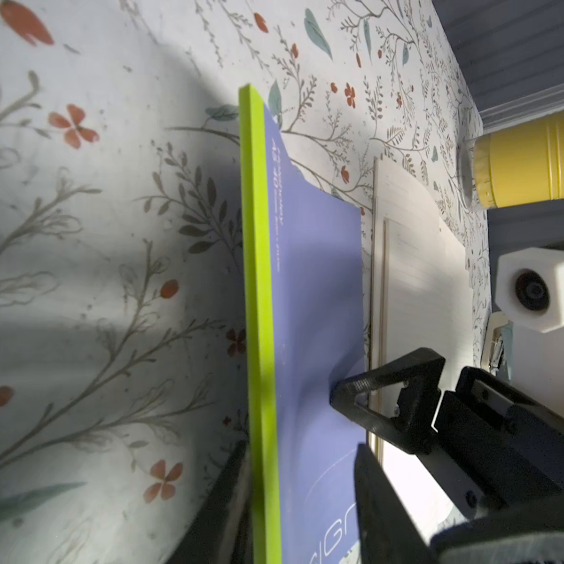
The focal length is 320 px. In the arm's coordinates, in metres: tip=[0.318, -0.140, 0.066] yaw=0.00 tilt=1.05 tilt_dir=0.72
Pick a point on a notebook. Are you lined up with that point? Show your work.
Notebook: pixel (301, 228)
Spot straight below the gripper: (271, 450)
Offset right in the picture ~ 0.044 m
Offset up in the picture ~ 0.085 m
Picture right, in the arm's axes = (cos(yaw), sin(yaw)) = (cos(0.00), sin(0.00)) = (1.000, 0.000)
Picture up, in the arm's axes = (-sin(yaw), cos(yaw)) = (0.000, 1.000)
Move = offset right * picture right + offset up * picture up = 0.044 * (1.000, 0.000) + 0.085 * (0.000, 1.000) = (0.044, 0.085) m
New position = tip + move = (0.318, -0.140) + (0.044, 0.085) = (0.362, -0.055) m
Length of the move = sqrt(0.044**2 + 0.085**2) = 0.096 m
Lined up (within 0.02 m)? 0.096 >= 0.02, so no
